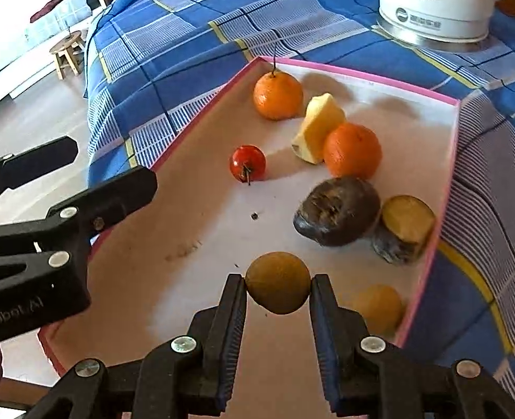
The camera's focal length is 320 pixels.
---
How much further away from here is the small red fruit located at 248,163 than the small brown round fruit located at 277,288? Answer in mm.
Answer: 104
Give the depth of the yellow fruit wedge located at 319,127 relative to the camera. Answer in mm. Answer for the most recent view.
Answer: 208
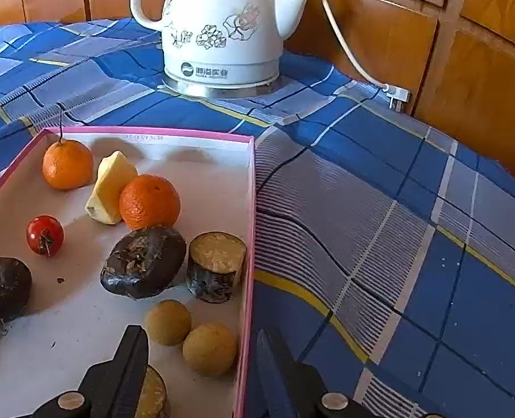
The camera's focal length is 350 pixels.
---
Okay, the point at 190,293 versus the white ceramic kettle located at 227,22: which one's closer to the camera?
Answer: point at 190,293
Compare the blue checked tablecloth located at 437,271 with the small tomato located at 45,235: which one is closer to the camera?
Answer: small tomato
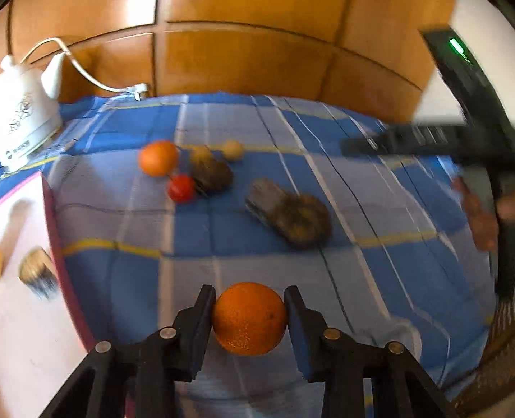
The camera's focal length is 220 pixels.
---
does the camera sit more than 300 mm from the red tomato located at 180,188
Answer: No.
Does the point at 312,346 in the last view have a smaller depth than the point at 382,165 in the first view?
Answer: Yes.
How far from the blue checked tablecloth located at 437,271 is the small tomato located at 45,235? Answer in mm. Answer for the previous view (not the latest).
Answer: 282
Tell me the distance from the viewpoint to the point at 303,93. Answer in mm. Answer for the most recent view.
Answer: 484
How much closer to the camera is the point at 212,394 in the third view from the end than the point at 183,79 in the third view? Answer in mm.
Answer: 328
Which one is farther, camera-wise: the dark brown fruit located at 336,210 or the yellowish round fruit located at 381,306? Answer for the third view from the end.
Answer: dark brown fruit
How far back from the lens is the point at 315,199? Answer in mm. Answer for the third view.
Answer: 188
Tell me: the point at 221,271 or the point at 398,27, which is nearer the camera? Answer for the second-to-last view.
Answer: point at 221,271
